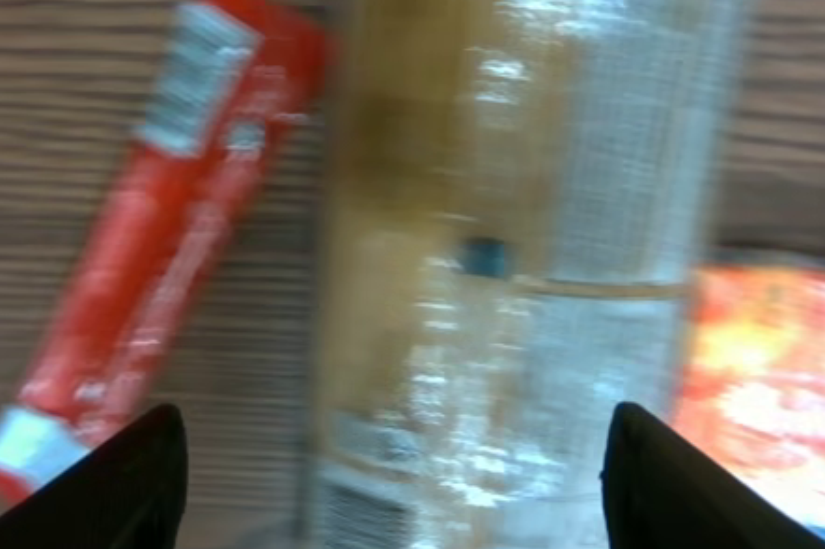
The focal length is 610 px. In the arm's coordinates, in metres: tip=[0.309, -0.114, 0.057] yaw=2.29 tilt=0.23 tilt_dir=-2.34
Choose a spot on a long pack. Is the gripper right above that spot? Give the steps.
Long pack: at (536, 223)
Spot straight below the gripper: (385, 350)
Offset right in the picture ≈ 0.029 m
Offset up in the picture ≈ 0.029 m
Picture right, in the arm's axes = (cos(yaw), sin(yaw)) = (cos(2.29), sin(2.29)) = (-0.659, 0.752)
Picture up, in the arm's axes = (-sin(yaw), cos(yaw)) = (-0.752, -0.659)
Move = offset right · picture right + offset up · picture up = 0.029 · (-0.659, 0.752) + 0.029 · (-0.752, -0.659) = (-0.041, 0.003) m
Goal = tip + move = (0.309, -0.114) + (-0.041, 0.003) = (0.268, -0.111) m
Length of the move = √((-0.041)² + 0.003²) = 0.041 m
Lined up (within 0.02 m)? 0.041 ≥ 0.02, so no
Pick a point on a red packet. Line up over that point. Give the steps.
Red packet: at (152, 241)
Spot straight below the gripper: (385, 350)
Offset right in the picture ≈ -0.060 m
Offset up in the picture ≈ 0.014 m
Picture right, in the arm's axes = (cos(yaw), sin(yaw)) = (cos(2.29), sin(2.29)) = (-0.659, 0.752)
Picture up, in the arm's axes = (-sin(yaw), cos(yaw)) = (-0.752, -0.659)
Move = offset right · picture right + offset up · picture up = -0.060 · (-0.659, 0.752) + 0.014 · (-0.752, -0.659) = (0.029, -0.054) m
Goal = tip + move = (0.309, -0.114) + (0.029, -0.054) = (0.338, -0.168) m
Length of the move = √(0.029² + (-0.054)²) = 0.061 m
Already lined up (within 0.02 m)? 0.061 ≥ 0.02, so no
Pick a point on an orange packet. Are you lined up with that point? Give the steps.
Orange packet: at (805, 381)
Spot straight below the gripper: (385, 350)
Offset right in the picture ≈ 0.093 m
Offset up in the picture ≈ -0.009 m
Picture right, in the arm's axes = (cos(yaw), sin(yaw)) = (cos(2.29), sin(2.29)) = (-0.659, 0.752)
Picture up, in the arm's axes = (-sin(yaw), cos(yaw)) = (-0.752, -0.659)
Move = offset right · picture right + offset up · picture up = 0.093 · (-0.659, 0.752) + (-0.009) · (-0.752, -0.659) = (-0.055, 0.076) m
Goal = tip + move = (0.309, -0.114) + (-0.055, 0.076) = (0.254, -0.038) m
Length of the move = √((-0.055)² + 0.076²) = 0.094 m
Lined up (within 0.02 m)? 0.094 ≥ 0.02, so no
